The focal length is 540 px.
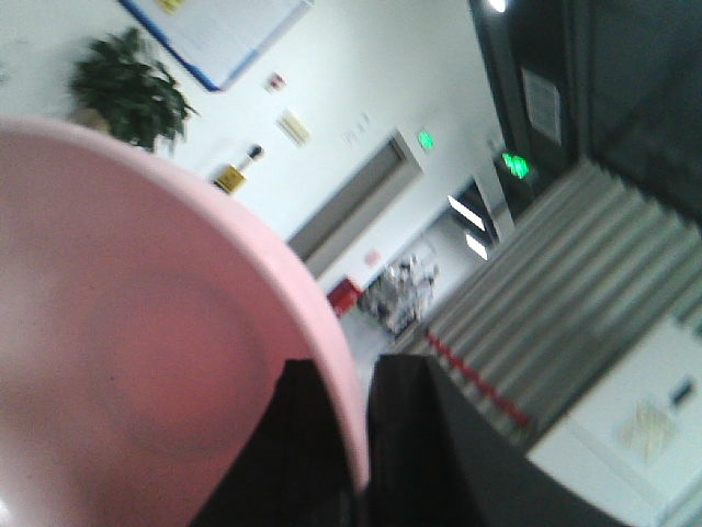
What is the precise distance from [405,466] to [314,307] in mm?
31

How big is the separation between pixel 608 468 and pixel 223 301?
3.000 m

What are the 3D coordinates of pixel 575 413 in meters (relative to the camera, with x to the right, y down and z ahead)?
(1.168, 0.834, 2.798)

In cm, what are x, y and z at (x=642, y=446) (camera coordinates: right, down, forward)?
(141.1, 93.6, 261.4)

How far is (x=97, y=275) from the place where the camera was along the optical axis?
14.2cm

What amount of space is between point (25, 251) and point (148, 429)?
57 millimetres

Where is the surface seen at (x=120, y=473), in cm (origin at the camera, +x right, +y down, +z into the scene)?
(-6.2, 6.0, 14.7)

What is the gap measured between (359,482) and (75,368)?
4.07 inches

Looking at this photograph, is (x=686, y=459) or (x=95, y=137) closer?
(x=95, y=137)

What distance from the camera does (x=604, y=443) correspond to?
8.816ft

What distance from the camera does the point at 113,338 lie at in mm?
150

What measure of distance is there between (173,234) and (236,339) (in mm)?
34

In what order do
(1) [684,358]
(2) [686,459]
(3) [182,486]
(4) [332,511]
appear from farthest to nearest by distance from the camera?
(1) [684,358] → (2) [686,459] → (3) [182,486] → (4) [332,511]

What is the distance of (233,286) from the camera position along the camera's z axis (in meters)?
0.140

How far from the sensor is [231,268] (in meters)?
0.136

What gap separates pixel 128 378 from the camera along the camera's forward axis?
0.151m

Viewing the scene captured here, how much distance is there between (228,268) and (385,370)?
5.0 centimetres

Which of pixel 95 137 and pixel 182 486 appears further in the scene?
pixel 182 486

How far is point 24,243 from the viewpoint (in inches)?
5.19

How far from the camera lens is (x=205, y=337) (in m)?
0.147

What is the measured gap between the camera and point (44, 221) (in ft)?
0.419

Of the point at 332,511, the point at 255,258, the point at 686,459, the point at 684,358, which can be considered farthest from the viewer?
the point at 684,358

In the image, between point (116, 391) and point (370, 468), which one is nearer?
point (370, 468)
